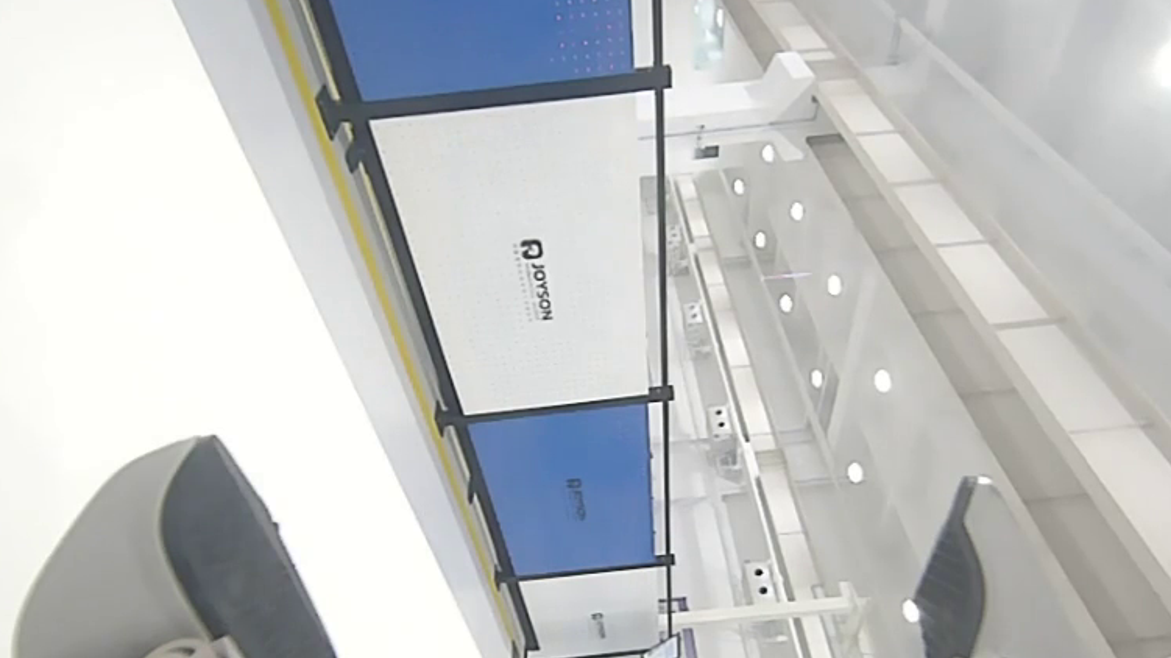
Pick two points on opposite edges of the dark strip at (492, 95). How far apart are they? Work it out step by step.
Actual size ≈ 82.4 cm
Edges: (339, 113), (670, 76)
Size in pixels = sqrt((670 - 339)^2 + (113 - 76)^2) = 333 px
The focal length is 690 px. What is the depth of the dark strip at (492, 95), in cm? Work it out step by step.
Distance = focal length * actual size / size in pixels = 690 * 82.4 / 333 = 170.7 cm
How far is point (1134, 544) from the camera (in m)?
3.072
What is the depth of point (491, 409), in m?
2.237
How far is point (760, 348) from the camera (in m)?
5.933
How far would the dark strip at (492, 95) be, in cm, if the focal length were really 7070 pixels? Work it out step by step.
Distance = focal length * actual size / size in pixels = 7070 * 82.4 / 333 = 1749.5 cm
